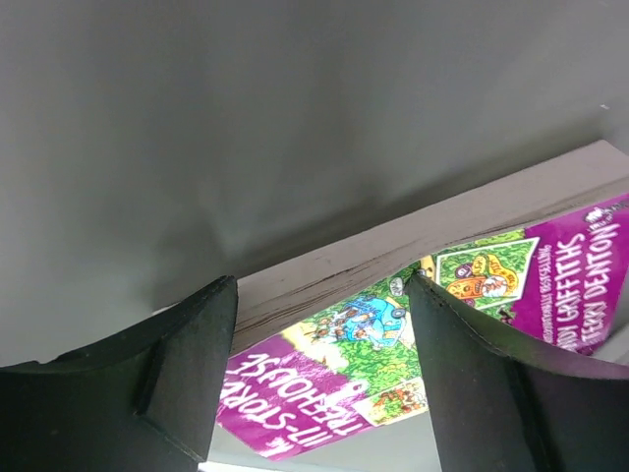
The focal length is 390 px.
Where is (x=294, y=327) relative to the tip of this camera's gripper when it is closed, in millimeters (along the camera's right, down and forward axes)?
(-11, 17, 2)

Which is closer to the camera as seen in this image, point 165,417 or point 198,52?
point 165,417

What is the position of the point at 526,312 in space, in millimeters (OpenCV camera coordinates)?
(90, 33, 167)

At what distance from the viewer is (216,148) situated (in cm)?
12.4

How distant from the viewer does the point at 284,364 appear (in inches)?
6.45

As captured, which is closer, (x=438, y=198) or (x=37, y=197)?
(x=37, y=197)

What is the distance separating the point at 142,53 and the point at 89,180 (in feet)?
0.152

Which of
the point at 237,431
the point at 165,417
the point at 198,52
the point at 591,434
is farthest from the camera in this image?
the point at 237,431

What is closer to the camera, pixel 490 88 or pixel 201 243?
pixel 490 88

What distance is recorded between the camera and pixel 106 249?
0.142 m

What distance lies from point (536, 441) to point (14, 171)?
0.499 ft

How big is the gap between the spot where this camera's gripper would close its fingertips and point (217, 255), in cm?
4.3

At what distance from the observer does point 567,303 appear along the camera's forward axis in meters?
0.168

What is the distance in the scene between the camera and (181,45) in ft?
0.340

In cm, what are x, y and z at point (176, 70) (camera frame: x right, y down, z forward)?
(-4.0, -4.7, 10.7)

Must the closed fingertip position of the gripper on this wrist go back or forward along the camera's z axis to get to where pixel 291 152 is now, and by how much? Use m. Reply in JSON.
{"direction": "back", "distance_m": 0.020}

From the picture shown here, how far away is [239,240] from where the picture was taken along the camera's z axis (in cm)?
15.0

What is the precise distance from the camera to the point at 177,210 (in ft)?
0.448

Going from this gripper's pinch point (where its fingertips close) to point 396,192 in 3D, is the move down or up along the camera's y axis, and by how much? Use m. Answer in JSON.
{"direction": "up", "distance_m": 0.036}

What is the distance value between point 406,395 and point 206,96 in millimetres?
173

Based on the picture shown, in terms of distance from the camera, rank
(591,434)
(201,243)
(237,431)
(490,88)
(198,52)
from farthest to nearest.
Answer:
(237,431)
(201,243)
(490,88)
(198,52)
(591,434)

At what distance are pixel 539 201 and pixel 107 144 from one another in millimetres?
147

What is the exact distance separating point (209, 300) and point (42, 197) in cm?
6.7

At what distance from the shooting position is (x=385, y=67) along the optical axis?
11.6 cm

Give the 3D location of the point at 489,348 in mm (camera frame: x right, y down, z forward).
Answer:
(35, 23, 78)

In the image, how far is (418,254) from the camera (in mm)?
136

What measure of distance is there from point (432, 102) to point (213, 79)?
0.069 m
